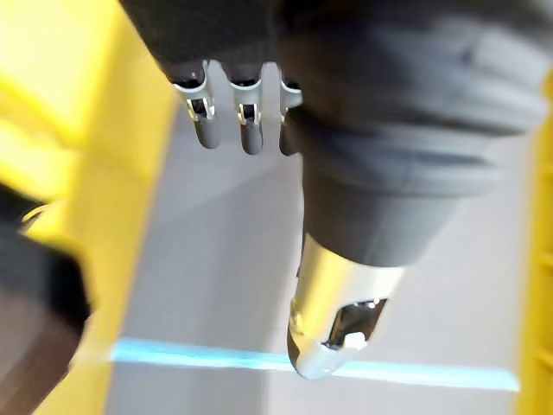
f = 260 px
### Find the distance between the spot at (x=256, y=124) and the camera. [centimetres] Digits only.
15.1

### Distance from the spot at (x=303, y=119) to the spot at (x=318, y=339) (centimetres)? Digits only.
6.4

### What is the distance between the camera and the spot at (x=441, y=315) (centimetres)? Digits only.
23.8

### Between the spot at (x=303, y=119) and the spot at (x=318, y=339), which is nearer the lens?
spot at (x=303, y=119)

### Which has the larger distance to the camera, the spot at (x=75, y=348) or the spot at (x=198, y=87)?
spot at (x=75, y=348)

### What's the depth to the spot at (x=209, y=117) (centimetres)? Digits only.
14.8

### how far away is the spot at (x=209, y=117) from the spot at (x=256, y=124)
[centimetres] Digits only.
2.6

